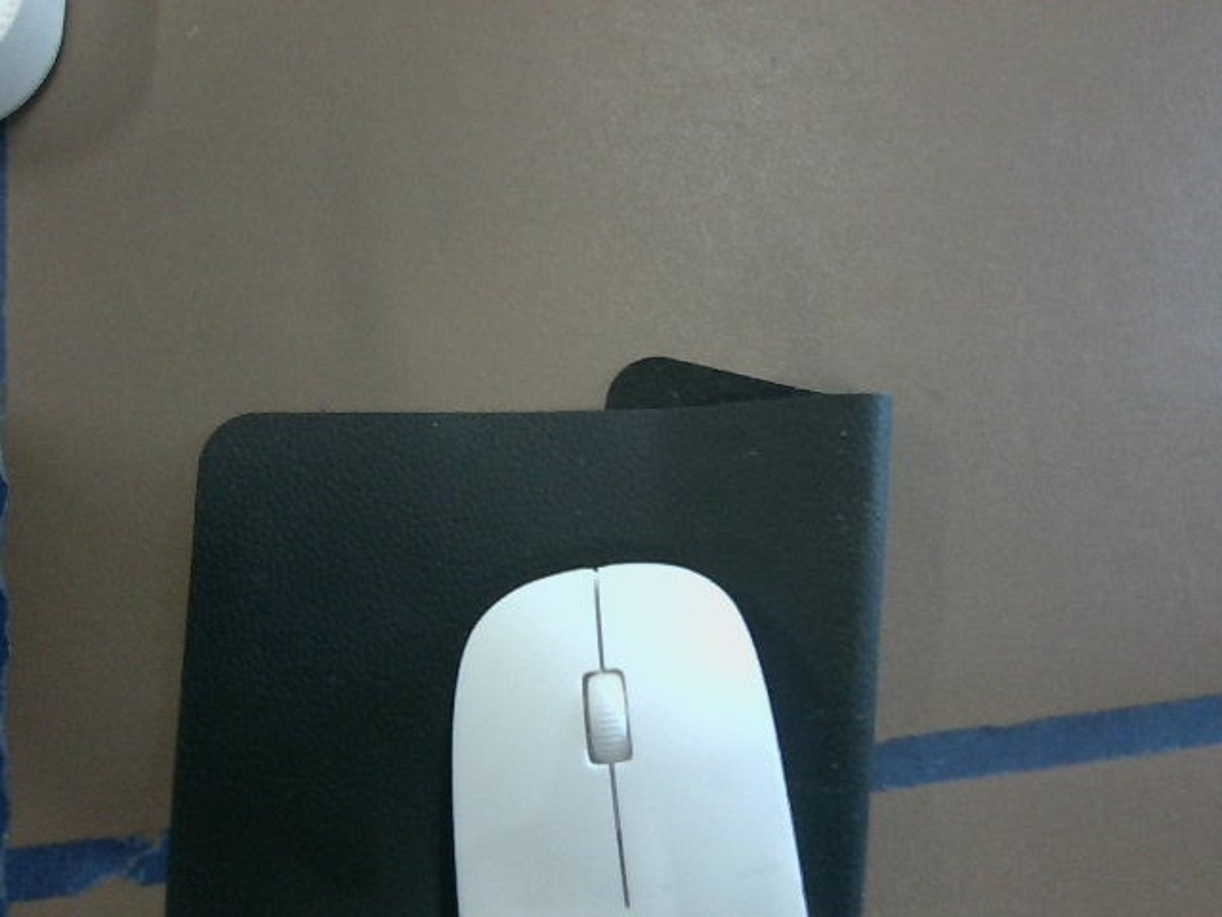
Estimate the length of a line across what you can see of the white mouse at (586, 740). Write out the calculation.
True size ≈ 5.6 cm
Endpoints: (453, 740), (776, 740)
Apparent size = 776 - 453 = 323 px
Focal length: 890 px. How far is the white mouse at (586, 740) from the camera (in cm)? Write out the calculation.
Depth = focal length * true size / apparent size = 890 * 5.6 / 323 = 15.4 cm
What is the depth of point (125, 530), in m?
0.182
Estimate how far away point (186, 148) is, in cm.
19.8
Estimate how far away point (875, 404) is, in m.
0.182
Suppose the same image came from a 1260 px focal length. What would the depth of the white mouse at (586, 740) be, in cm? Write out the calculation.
Depth = focal length * true size / apparent size = 1260 * 5.6 / 323 = 21.8 cm
